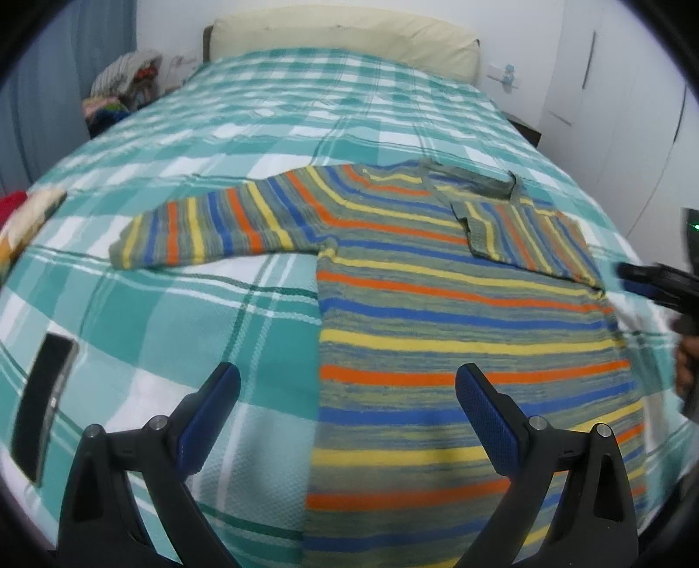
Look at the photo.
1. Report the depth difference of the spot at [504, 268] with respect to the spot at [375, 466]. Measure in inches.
4.8
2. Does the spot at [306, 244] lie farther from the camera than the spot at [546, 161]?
No
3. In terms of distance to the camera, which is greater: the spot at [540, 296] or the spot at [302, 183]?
spot at [302, 183]
